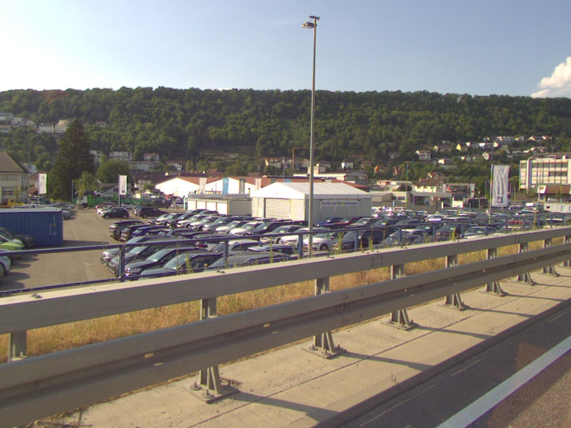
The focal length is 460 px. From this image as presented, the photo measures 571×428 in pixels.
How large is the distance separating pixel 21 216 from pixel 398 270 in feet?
103

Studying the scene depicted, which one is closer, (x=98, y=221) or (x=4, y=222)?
(x=4, y=222)

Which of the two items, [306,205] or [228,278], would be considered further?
[306,205]

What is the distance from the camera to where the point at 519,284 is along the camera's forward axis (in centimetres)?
777

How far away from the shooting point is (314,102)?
680 inches

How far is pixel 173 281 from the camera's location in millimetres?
16830

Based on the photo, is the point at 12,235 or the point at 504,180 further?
the point at 504,180

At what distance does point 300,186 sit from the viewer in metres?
55.9

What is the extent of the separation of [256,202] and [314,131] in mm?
43593

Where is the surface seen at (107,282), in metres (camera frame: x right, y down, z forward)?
(-7.73, 2.88, 19.47)

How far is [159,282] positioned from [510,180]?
42.2m

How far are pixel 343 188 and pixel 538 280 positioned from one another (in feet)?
169

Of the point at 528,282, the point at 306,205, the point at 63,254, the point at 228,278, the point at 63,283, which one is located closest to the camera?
the point at 528,282

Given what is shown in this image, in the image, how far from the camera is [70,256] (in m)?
27.1

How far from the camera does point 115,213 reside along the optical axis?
66.1 m

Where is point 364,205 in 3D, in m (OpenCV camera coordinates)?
(9.79, -1.06, 60.38)

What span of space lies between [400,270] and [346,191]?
50049 mm

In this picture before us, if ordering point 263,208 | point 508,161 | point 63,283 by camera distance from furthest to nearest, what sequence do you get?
1. point 263,208
2. point 508,161
3. point 63,283

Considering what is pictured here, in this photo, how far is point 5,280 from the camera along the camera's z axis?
1973cm

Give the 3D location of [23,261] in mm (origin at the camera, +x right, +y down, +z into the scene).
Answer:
(-14996, 2629, 25150)

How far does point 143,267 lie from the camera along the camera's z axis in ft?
61.8

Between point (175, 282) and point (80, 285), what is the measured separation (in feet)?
16.2

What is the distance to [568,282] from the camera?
8147mm
